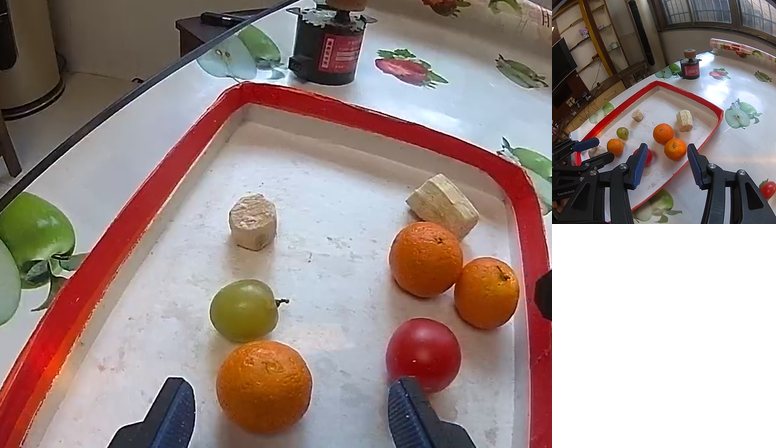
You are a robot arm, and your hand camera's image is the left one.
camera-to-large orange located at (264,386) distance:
135 mm.
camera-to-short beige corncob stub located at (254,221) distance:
203 mm.
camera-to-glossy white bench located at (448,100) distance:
362 mm.
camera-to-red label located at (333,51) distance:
330 mm.
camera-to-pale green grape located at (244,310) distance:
165 mm.
